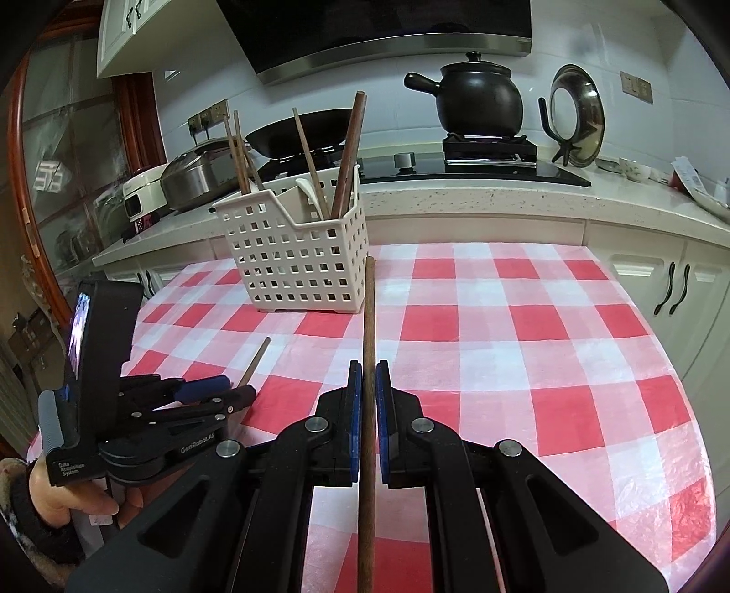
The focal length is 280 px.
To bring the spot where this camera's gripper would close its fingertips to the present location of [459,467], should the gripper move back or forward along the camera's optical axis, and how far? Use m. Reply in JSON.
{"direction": "back", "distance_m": 0.069}

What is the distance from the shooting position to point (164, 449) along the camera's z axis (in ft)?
0.33

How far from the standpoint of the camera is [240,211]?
0.26m

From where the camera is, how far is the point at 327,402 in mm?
94

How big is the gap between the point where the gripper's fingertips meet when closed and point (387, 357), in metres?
0.12

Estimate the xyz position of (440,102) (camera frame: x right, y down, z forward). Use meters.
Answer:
(0.167, -0.456, 0.511)

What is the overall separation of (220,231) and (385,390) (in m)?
0.53

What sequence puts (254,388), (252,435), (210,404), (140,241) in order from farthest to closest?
(140,241) → (254,388) → (252,435) → (210,404)

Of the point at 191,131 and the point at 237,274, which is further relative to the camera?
the point at 191,131

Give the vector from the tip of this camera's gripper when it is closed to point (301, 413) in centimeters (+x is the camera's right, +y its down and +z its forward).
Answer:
(-5.3, 5.1, 7.7)

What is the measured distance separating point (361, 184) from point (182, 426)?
1.477 ft

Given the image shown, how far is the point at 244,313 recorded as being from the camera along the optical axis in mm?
347

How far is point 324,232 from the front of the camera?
256 millimetres

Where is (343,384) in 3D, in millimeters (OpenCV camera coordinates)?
(-19, 68, 226)

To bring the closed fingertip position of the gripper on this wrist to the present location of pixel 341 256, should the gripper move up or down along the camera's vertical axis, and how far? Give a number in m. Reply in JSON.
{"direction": "up", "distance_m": 0.080}

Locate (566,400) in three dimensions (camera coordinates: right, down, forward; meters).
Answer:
(0.153, 0.076, 0.167)

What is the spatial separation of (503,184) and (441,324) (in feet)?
0.83

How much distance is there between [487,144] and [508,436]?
1.854 ft

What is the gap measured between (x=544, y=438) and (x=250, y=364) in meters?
0.27

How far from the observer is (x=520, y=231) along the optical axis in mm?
381

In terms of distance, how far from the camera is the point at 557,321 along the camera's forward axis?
0.786ft

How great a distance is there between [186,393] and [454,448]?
21.3cm

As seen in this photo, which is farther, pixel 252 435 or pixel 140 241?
pixel 140 241

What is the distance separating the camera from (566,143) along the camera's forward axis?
1.751 feet

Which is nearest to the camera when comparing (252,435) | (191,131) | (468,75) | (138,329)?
(252,435)

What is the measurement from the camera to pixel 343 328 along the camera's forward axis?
28.9 centimetres

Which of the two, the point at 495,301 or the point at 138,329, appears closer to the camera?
the point at 495,301
